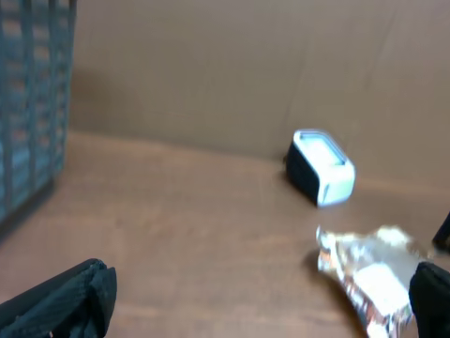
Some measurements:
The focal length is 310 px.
For the TCP to aim directly at the grey lattice basket at pixel (x=13, y=33), the required in-plane correction is 20 cm left and 6 cm up.
The distance from the camera to the grey lattice basket at pixel (x=13, y=33) is 25 cm.
